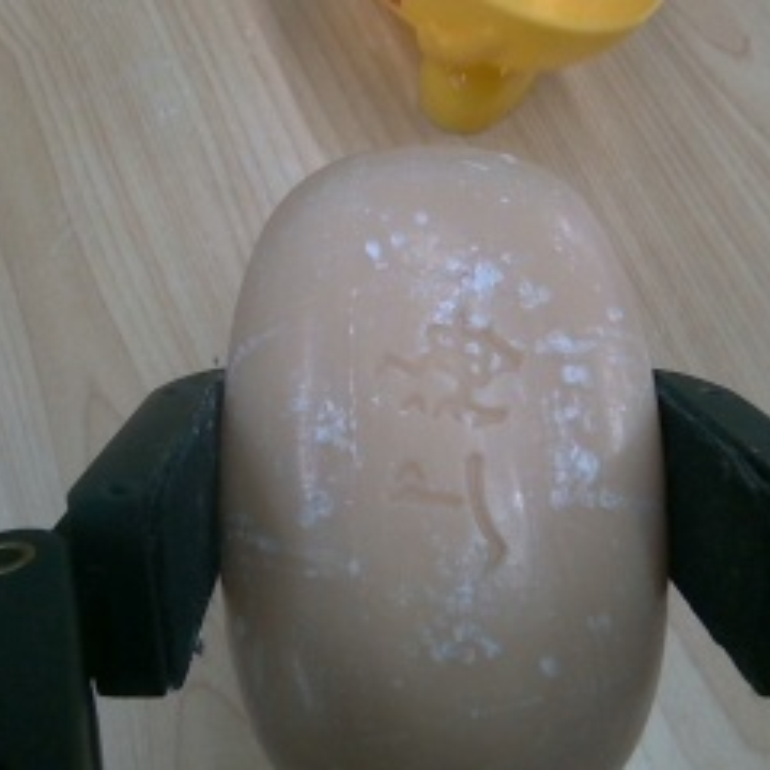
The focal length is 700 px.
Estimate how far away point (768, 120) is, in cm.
21.4
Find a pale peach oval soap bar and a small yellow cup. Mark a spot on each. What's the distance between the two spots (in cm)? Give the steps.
Pale peach oval soap bar: pixel (444, 505), depth ~ 7.3 cm
Small yellow cup: pixel (492, 40), depth ~ 15.9 cm
Offset in the image plane ~ 9.4 cm
Depth offset = 15.9 - 7.3 = 8.6 cm
Total distance = sqrt(offset in the image plane**2 + depth offset**2) = sqrt(9.4**2 + 8.6**2) = 12.7 cm
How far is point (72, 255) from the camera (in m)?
0.187
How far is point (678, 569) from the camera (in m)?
0.087
